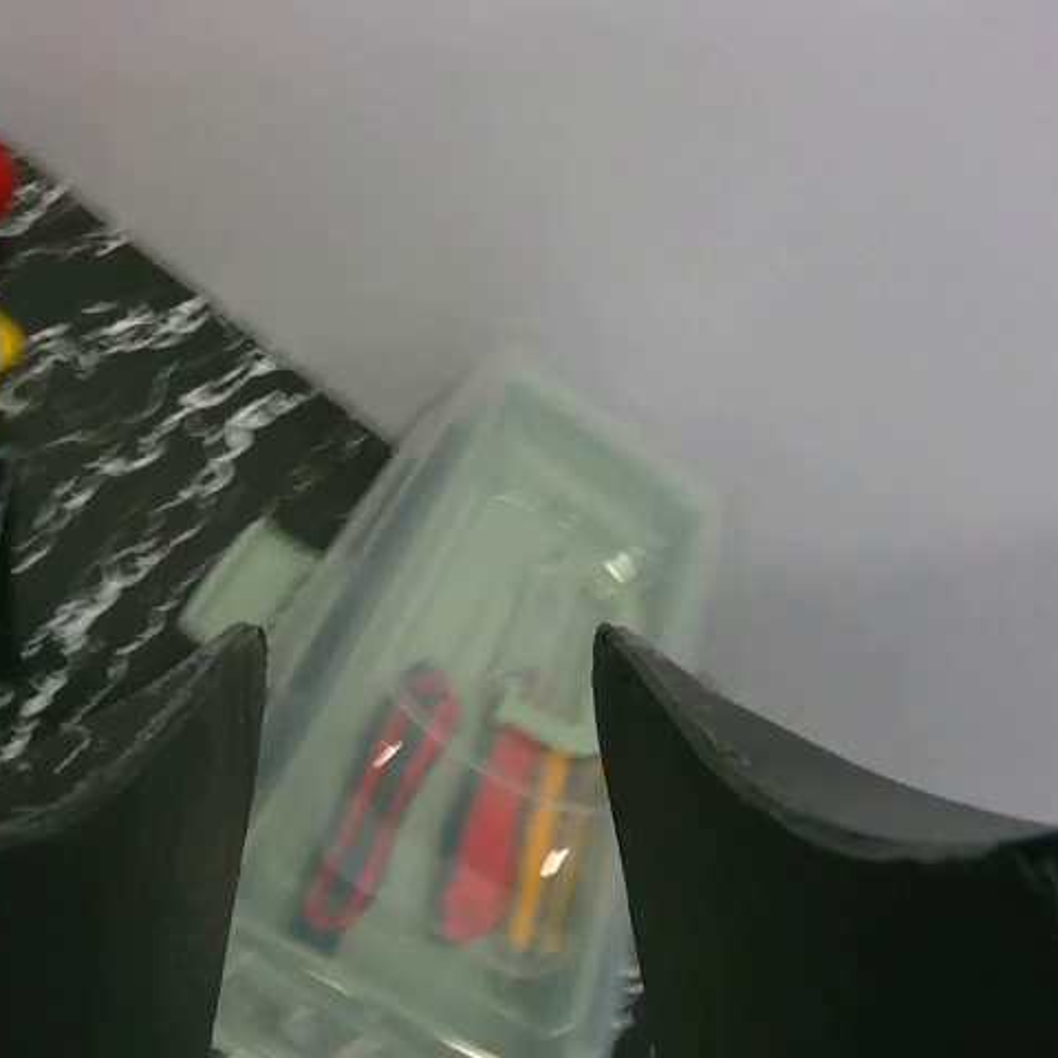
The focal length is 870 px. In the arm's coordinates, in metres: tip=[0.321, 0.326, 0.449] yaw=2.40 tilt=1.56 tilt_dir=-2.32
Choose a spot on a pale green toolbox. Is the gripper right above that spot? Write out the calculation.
Pale green toolbox: at (596, 470)
Going straight down, the gripper lands at: (85, 1044)
Offset right in the picture ≈ 0.206 m
Offset up in the picture ≈ 0.300 m
Picture right, in the arm's axes = (cos(yaw), sin(yaw)) = (cos(2.40), sin(2.40)) = (-0.737, 0.675)
Picture up, in the arm's axes = (-sin(yaw), cos(yaw)) = (-0.675, -0.737)
Move = offset right × picture right + offset up × picture up = 0.206 × (-0.737, 0.675) + 0.300 × (-0.675, -0.737) = (-0.354, -0.082) m
Target = tip + move = (0.321, 0.326) + (-0.354, -0.082) = (-0.033, 0.244) m
Length of the move = √((-0.354)² + (-0.082)²) = 0.363 m
Lined up (within 0.02 m)? 0.363 ≥ 0.02, so no
